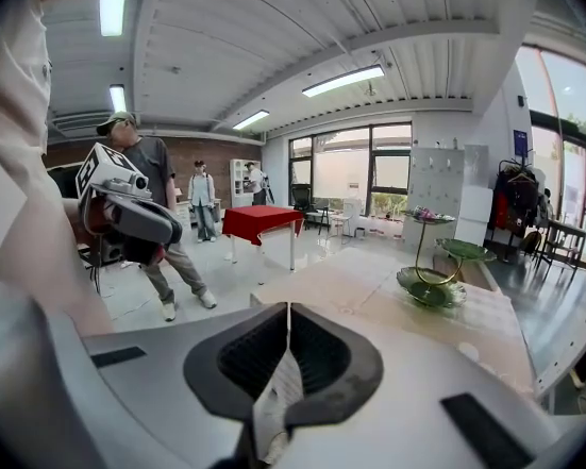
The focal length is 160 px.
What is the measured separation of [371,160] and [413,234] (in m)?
1.930

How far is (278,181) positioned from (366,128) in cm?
306.5

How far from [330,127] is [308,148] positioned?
3.277 ft

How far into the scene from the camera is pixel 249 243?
3014mm

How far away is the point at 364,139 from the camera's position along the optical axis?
330.8 cm

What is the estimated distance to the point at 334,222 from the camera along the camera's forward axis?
3.588 m

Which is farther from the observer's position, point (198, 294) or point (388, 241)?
point (388, 241)

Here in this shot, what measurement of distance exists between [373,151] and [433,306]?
3844 mm

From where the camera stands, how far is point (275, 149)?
4.851 meters

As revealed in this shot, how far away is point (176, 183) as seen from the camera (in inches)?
140.78

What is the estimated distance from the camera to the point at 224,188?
4624 mm

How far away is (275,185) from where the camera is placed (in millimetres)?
5231

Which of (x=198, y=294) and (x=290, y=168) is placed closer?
(x=198, y=294)

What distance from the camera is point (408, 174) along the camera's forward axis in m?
2.869

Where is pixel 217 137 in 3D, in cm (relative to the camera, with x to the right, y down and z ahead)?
(-215.5, -274.5, 388.7)

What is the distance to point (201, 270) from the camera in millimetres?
2005

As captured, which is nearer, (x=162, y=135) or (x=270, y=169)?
(x=162, y=135)

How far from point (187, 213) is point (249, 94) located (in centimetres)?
301.9

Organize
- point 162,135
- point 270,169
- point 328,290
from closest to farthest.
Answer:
point 328,290 → point 162,135 → point 270,169

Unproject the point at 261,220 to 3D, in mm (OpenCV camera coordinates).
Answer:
(-311, -134, 1539)

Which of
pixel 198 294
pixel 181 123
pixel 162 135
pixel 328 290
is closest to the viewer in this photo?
pixel 328 290

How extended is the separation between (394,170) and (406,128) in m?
0.975

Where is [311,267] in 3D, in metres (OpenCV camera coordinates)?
(0.074, 0.136, 0.655)
